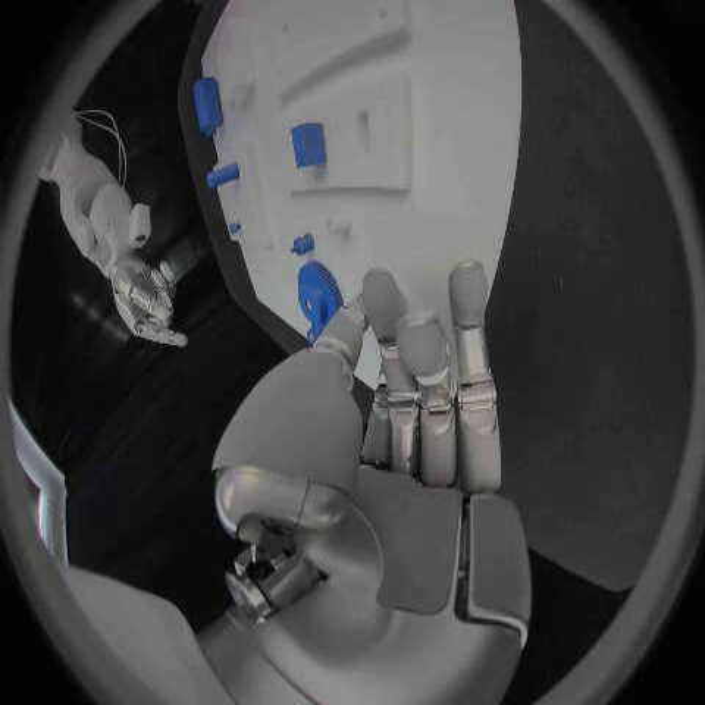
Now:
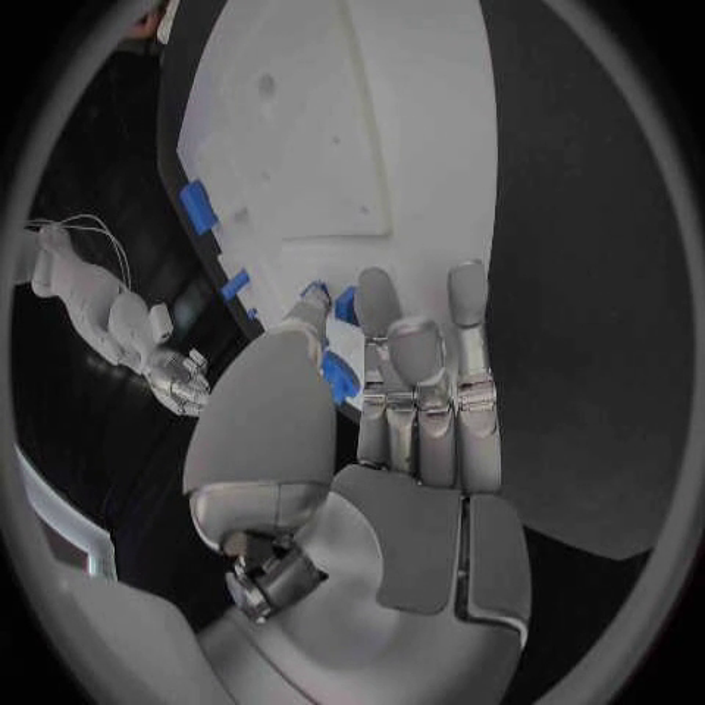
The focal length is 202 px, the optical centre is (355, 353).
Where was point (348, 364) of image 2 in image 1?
[331, 276]
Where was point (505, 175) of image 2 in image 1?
moved
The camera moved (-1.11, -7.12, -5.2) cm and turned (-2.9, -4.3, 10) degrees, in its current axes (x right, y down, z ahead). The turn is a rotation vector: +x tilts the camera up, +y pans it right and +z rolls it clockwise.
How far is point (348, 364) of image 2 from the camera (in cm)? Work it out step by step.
In image 1: (331, 276)
Lens distortion: too large to triangulate
Depth ≈ 22.6 cm
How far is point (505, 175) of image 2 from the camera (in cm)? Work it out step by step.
In image 1: it moved, so can't triangulate
Depth ≈ 5.5 cm
